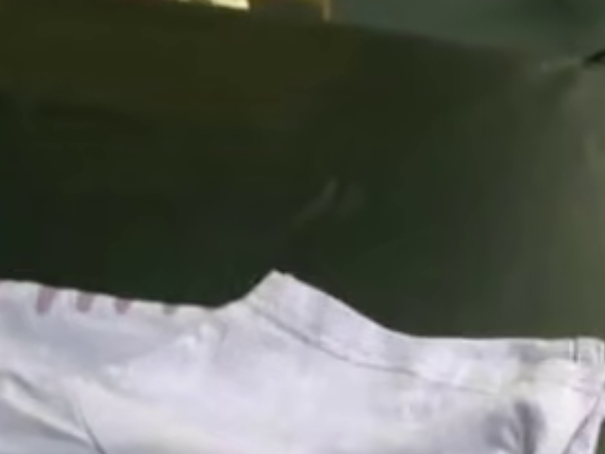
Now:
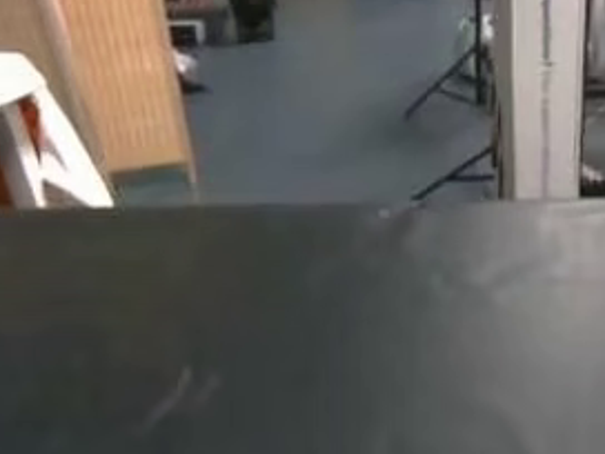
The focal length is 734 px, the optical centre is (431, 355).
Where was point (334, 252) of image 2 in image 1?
[489, 96]
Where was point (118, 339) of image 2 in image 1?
[267, 141]
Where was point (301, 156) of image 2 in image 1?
[440, 12]
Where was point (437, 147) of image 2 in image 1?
[583, 26]
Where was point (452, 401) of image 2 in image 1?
[592, 262]
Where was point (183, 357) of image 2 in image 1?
[328, 169]
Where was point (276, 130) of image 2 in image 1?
out of view
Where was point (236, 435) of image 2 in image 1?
[374, 252]
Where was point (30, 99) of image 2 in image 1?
out of view
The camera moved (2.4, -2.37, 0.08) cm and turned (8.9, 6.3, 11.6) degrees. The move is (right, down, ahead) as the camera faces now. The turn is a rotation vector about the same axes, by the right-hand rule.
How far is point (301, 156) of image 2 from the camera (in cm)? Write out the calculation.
Same point in image 1: (440, 12)
Lens distortion: small
Without the rotation = (440, 12) rotated by (-8.9, -6.3, -11.6) degrees = (306, 152)
Parallax in x = 306 - 301 = 5 px, too small to triangulate
Estimated depth ≈ 292.3 cm
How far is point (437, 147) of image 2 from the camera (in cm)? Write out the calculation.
Same point in image 1: (583, 26)
Lens distortion: small
Without the rotation = (583, 26) rotated by (-8.9, -6.3, -11.6) degrees = (441, 143)
Parallax in x = 441 - 437 = 4 px, too small to triangulate
Estimated depth ≈ 292.9 cm
